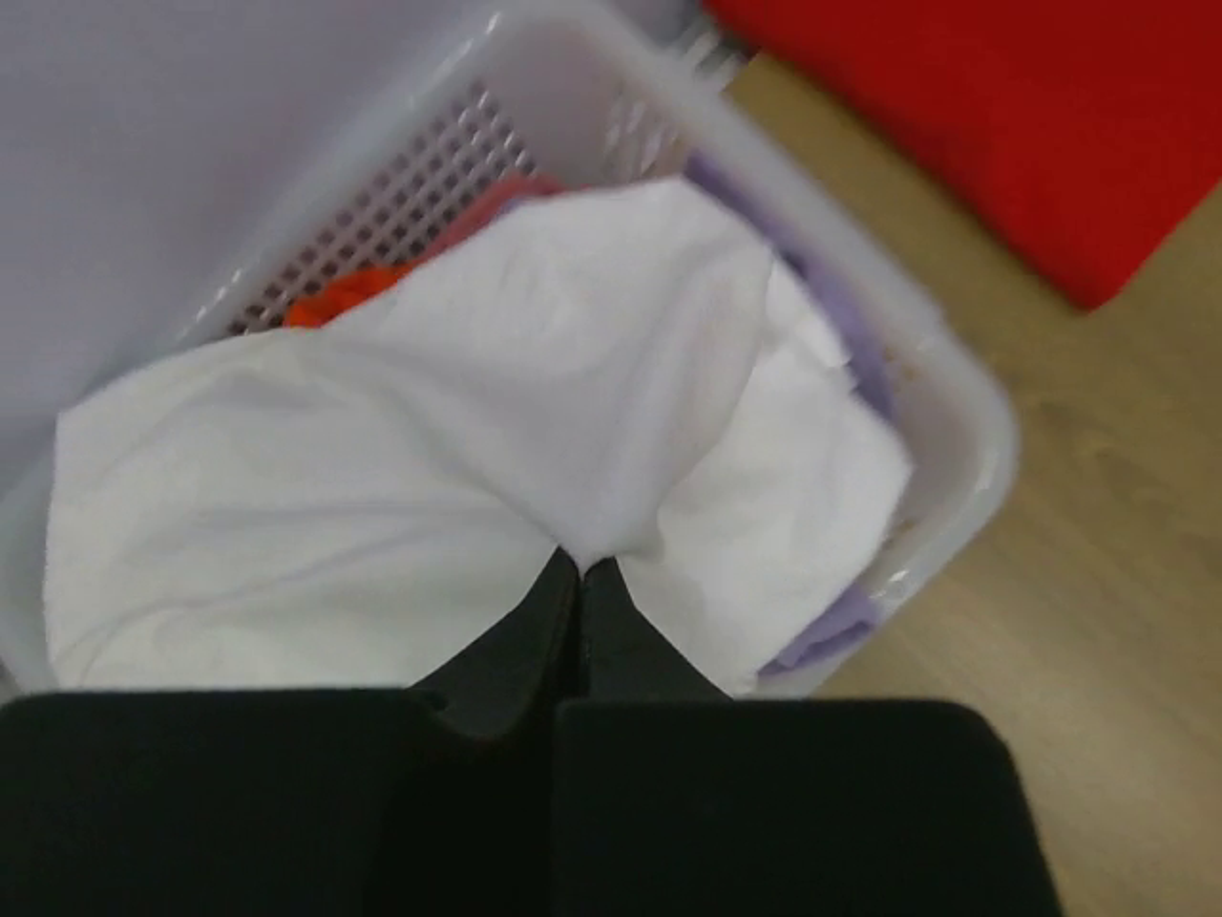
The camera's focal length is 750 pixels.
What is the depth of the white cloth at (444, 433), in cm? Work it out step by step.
Physical size ≈ 32.1 cm
Edges: (57, 430), (896, 438)
Size in the image = √((896 − 57)² + (438 − 430)²) = 839 px
Depth = focal length × physical size ÷ size in the image = 750 × 32.1 ÷ 839 = 28.7 cm
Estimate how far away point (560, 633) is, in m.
0.097
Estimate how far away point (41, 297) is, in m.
0.246
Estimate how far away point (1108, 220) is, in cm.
34.8
